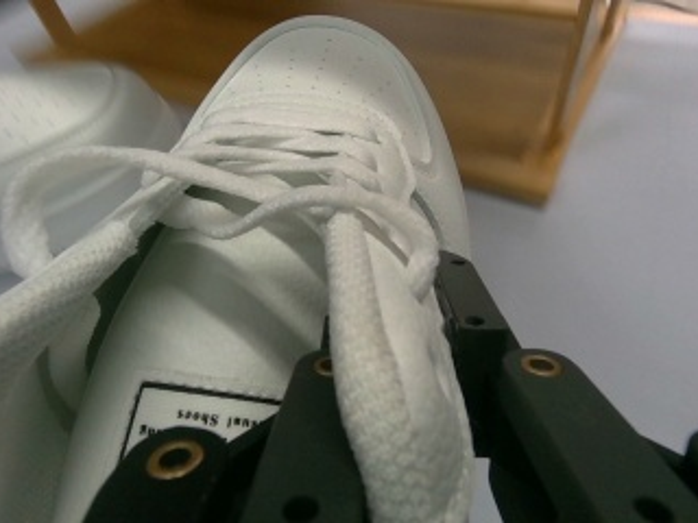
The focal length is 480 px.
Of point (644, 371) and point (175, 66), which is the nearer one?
point (644, 371)

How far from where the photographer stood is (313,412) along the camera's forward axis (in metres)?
0.065

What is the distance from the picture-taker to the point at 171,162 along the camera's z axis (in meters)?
0.119

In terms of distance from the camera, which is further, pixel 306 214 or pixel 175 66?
pixel 175 66

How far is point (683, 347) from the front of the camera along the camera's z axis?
0.626ft

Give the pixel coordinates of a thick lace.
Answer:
(376, 360)

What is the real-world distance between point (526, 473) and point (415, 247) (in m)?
0.054

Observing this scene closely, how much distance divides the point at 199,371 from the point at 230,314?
0.049ft

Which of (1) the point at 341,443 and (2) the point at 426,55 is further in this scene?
(2) the point at 426,55

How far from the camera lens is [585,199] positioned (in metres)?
0.248

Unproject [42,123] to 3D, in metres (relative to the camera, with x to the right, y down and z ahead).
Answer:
(-0.144, -0.065, 0.227)

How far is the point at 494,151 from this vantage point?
10.77 inches

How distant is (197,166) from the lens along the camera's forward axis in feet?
0.400

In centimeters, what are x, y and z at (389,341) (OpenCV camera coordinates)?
(0.6, 1.2, 7.1)

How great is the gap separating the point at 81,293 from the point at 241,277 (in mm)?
35

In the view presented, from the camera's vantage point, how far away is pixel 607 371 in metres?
0.188

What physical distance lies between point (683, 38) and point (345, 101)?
1.046ft

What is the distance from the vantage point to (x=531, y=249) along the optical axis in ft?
0.760
